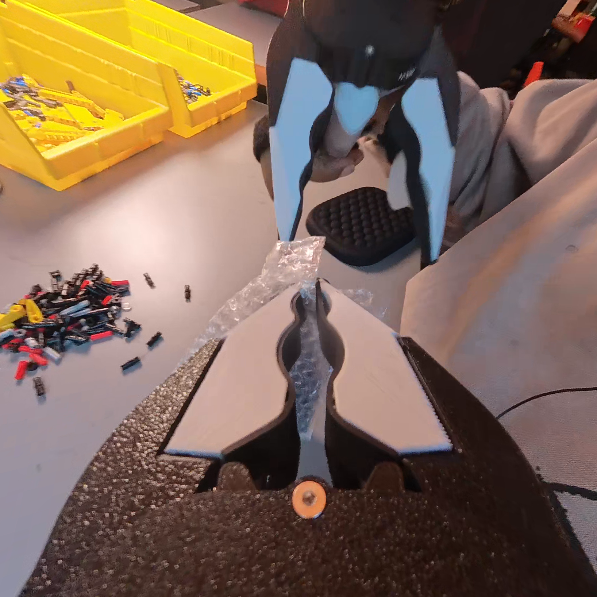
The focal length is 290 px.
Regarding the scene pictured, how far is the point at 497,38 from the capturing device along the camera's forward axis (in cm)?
87.1

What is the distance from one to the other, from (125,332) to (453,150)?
0.990 feet

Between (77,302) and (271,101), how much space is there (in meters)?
0.258

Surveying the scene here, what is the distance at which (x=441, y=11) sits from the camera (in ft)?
10.779

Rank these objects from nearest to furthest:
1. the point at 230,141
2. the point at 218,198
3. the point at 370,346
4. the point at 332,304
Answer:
the point at 370,346 < the point at 332,304 < the point at 218,198 < the point at 230,141

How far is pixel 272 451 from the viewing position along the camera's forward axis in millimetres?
68

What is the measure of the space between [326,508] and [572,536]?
7.36 inches

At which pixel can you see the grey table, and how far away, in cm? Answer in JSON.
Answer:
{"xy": [157, 228], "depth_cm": 38.5}

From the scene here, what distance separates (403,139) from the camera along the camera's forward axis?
17.2cm

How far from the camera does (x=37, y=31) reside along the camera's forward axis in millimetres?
481

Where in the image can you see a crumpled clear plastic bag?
(293, 262)

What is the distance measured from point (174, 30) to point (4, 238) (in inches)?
20.45

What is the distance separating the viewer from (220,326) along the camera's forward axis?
0.151 meters

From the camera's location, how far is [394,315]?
1.178 feet

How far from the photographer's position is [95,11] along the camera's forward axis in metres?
0.575

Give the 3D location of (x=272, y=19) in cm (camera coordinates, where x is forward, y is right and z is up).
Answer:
(85.9, -6.7, 76.2)

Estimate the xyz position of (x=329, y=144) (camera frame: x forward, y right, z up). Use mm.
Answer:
(207, 22, 104)

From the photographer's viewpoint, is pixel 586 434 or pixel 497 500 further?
pixel 586 434

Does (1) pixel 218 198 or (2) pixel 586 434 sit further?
(1) pixel 218 198
